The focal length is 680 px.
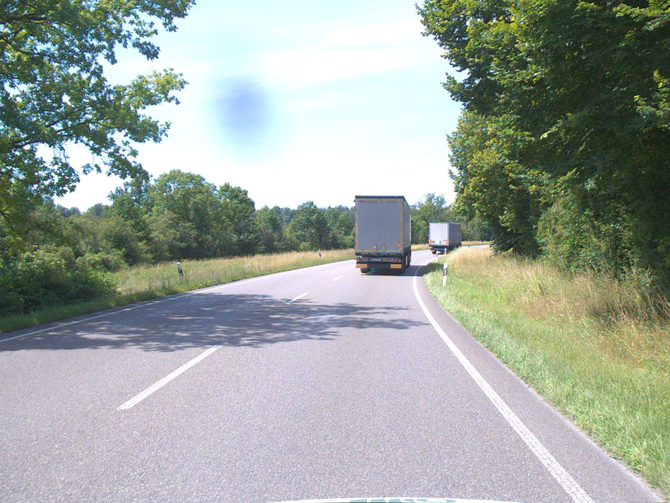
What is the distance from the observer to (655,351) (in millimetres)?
9147

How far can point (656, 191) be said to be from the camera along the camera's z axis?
16.8 metres

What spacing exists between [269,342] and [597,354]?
5.05 meters

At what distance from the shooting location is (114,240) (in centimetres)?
6648

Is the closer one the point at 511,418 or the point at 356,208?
the point at 511,418

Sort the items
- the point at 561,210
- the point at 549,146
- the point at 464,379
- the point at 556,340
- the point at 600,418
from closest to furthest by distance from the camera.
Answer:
the point at 600,418 → the point at 464,379 → the point at 556,340 → the point at 549,146 → the point at 561,210

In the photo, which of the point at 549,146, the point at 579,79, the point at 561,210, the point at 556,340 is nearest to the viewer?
the point at 556,340

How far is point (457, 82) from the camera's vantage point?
13457 mm

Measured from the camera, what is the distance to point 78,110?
729 inches

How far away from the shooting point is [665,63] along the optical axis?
9.88 meters

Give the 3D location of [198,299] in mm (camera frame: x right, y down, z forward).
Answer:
(-3933, 1306, 19728)

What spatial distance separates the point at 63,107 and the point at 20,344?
32.7ft

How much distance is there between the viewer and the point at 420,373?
325 inches

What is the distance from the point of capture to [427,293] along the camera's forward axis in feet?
73.5

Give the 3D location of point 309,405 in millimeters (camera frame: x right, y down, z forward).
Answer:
(-245, 1430, 6629)

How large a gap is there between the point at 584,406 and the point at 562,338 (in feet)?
18.1

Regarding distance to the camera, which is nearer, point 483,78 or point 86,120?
point 483,78

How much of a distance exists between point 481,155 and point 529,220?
357 centimetres

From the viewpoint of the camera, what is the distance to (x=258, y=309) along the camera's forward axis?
16.4 metres

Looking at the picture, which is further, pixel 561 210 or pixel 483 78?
pixel 561 210

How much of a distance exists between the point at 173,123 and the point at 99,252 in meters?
45.6

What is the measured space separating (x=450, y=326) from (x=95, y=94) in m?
11.4

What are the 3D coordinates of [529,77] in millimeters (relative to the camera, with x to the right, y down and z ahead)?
(2981, -2534, 10221)
